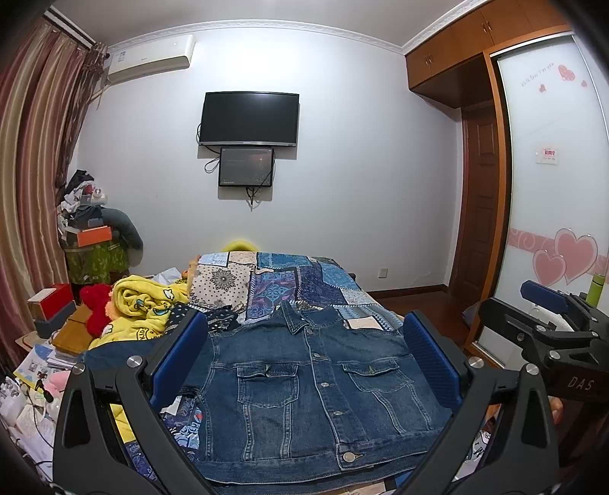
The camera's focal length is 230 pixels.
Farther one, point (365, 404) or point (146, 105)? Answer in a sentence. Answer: Between point (365, 404) and point (146, 105), the object deeper in the scene is point (146, 105).
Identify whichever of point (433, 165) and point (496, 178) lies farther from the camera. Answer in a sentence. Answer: Measured from the camera, the farther of point (433, 165) and point (496, 178) is point (433, 165).
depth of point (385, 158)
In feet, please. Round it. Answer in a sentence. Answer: The z-distance from the camera to point (385, 158) is 6 ft.
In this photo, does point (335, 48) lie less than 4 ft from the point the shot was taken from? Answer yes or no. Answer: No.
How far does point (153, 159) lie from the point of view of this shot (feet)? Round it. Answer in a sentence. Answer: Measured from the camera, point (153, 159) is 5 ft away.
